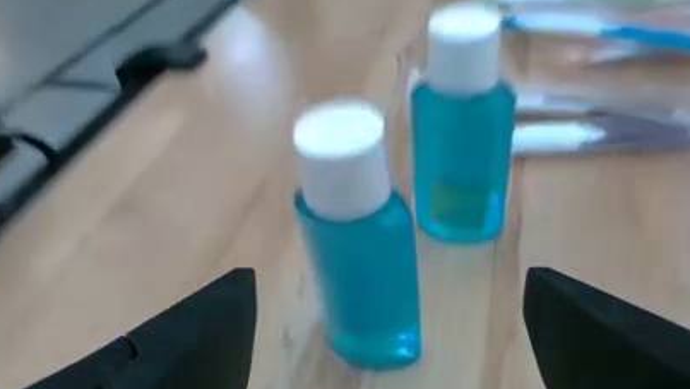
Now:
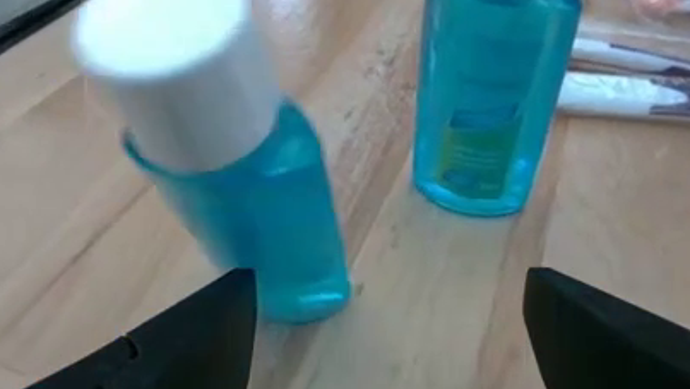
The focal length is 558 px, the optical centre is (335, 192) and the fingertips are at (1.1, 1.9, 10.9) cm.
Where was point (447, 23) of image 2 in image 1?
[429, 118]
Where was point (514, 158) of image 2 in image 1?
[488, 198]
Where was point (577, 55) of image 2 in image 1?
[522, 111]
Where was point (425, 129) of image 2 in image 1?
[422, 187]
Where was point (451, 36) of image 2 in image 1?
[433, 127]
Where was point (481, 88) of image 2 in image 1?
[459, 157]
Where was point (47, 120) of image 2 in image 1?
[119, 221]
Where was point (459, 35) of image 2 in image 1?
[439, 126]
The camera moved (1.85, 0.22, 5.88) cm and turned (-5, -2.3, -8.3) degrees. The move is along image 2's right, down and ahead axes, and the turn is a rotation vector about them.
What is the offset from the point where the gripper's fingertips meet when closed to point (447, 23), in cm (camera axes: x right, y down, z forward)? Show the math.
Same point in image 1: (429, 118)
Lens distortion: small
With the camera's turn undone = (429, 118) rotated by (5, 2.3, 8.3) degrees = (467, 84)
Disparity in y = 84 - 23 = 61 px
Pixels from centre = 84 - 192 = -108 px
Depth = (focal length × move down - pixels from centre × move ahead) / disparity = (558 × 0.22 - (-108) × 5.88) / 61 = (122.76 - (-635.04)) / 61 = 757.8 / 61 = 12.4 cm
Right of the camera = (x - centre x) × depth / focal length = (447 - 335) × 12.4 / 558 = 2.5 cm
Down from the camera = (y - centre y) × depth / focal length = (23 - 192) × 12.4 / 558 = -3.8 cm
From the fingertips = (right, down, depth) - fingertips = (2.5, -3.8, 12.4) - (1.1, 1.9, 10.9) = (1.4, -5.7, 1.5) cm
Is that point where the fingertips would close? no
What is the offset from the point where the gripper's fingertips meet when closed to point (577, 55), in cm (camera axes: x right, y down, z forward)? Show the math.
Same point in image 1: (522, 111)
Lens distortion: small
With the camera's turn undone = (522, 111) rotated by (5, 2.3, 8.3) degrees = (564, 90)
Disparity in y = 90 - 55 = 35 px
Pixels from centre = 90 - 192 = -102 px
Depth = (focal length × move down - pixels from centre × move ahead) / disparity = (558 × 0.22 - (-102) × 5.88) / 35 = (122.76 - (-599.76)) / 35 = 722.52 / 35 = 20.6 cm
Right of the camera = (x - centre x) × depth / focal length = (577 - 335) × 20.6 / 558 = 8.9 cm
Down from the camera = (y - centre y) × depth / focal length = (55 - 192) × 20.6 / 558 = -5.1 cm
From the fingertips = (right, down, depth) - fingertips = (8.9, -5.1, 20.6) - (1.1, 1.9, 10.9) = (7.8, -7.0, 9.7) cm
Is that point where the fingertips would close? no
